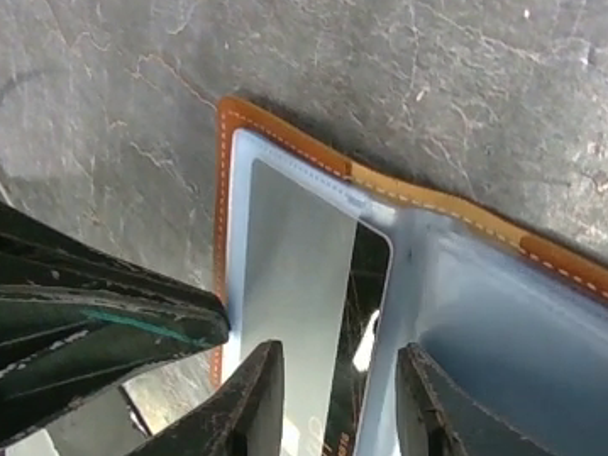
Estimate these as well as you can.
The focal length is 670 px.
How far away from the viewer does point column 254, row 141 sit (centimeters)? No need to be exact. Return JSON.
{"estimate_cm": 18}

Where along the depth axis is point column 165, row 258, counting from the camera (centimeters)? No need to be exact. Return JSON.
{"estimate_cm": 25}

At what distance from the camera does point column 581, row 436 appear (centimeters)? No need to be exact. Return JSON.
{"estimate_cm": 12}

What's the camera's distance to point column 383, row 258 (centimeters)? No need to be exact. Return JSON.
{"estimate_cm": 14}

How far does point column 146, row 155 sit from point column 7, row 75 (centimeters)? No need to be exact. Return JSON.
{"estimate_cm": 14}

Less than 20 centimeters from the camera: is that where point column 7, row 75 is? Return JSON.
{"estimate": false}

